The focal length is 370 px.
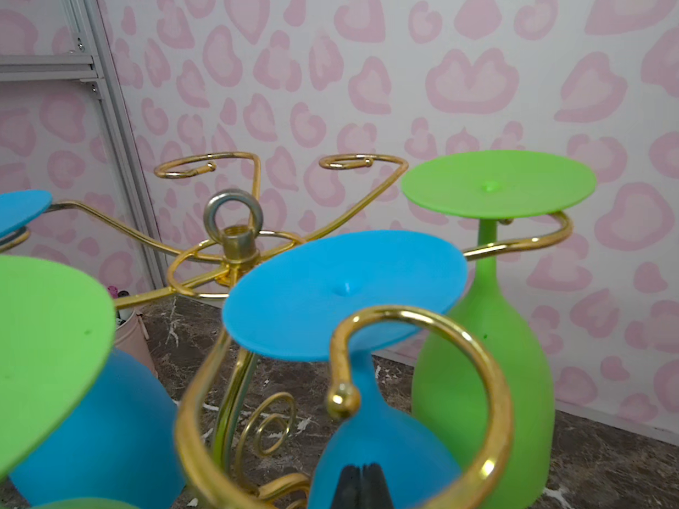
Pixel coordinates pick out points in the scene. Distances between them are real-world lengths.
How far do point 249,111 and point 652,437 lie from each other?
0.68 meters

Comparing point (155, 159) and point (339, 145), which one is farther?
point (155, 159)

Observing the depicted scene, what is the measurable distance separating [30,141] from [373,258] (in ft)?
2.27

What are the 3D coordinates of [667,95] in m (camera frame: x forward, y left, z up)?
(0.347, -0.317, 0.144)

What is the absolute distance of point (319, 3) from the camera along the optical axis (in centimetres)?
47.2

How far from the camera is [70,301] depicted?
86mm

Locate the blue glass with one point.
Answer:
(418, 459)

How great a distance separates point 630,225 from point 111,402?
0.50m

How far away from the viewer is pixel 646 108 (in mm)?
358

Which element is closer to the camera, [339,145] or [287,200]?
[339,145]

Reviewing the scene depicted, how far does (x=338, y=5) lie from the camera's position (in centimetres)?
46.3

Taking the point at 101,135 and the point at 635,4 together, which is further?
the point at 101,135

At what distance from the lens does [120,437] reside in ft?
0.64

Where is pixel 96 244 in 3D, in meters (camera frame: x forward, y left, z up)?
(0.702, 0.443, 0.015)

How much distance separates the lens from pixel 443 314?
93mm

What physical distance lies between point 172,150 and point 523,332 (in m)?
0.66

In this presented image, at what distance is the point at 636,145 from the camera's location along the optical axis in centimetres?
37.0

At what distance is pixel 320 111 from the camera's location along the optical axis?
52.1 centimetres
